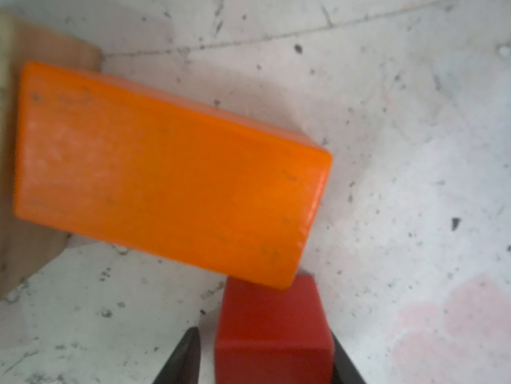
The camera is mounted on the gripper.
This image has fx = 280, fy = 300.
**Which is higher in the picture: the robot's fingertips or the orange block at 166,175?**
The orange block at 166,175.

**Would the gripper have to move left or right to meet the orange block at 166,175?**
left

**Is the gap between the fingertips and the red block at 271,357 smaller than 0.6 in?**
No.

